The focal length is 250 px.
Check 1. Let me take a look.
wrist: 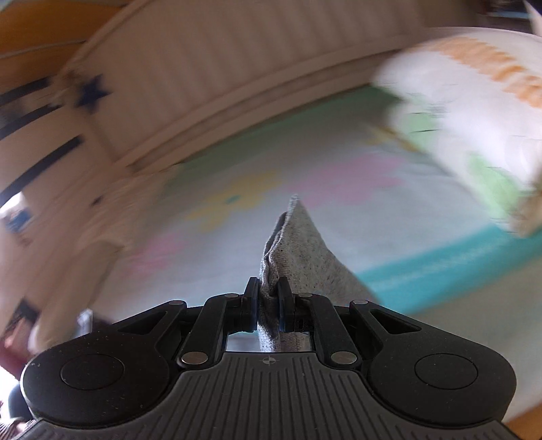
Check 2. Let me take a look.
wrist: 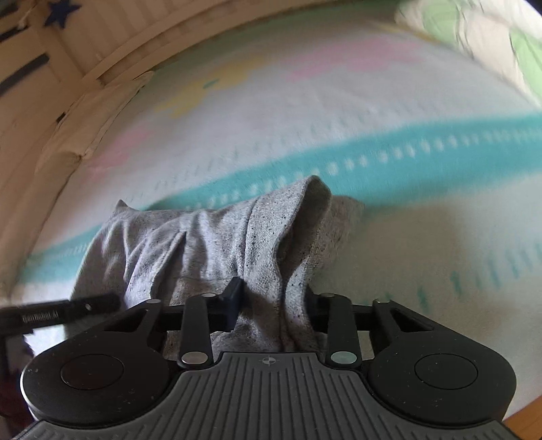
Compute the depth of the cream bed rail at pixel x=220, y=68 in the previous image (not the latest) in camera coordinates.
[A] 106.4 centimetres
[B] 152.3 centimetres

[A]

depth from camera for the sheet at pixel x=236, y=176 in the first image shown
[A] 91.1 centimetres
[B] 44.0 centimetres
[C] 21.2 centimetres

[A]

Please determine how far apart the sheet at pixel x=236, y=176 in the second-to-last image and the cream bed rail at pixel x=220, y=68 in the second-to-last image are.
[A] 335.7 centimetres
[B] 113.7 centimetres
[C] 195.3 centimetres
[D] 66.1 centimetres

[D]

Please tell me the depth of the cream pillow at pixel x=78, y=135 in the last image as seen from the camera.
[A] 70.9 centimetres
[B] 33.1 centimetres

[A]

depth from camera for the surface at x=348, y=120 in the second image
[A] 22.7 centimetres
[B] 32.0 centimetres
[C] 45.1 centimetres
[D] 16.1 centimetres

[B]

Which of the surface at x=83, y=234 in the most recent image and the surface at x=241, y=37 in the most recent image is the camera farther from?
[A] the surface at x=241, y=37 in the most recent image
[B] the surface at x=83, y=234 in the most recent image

[A]

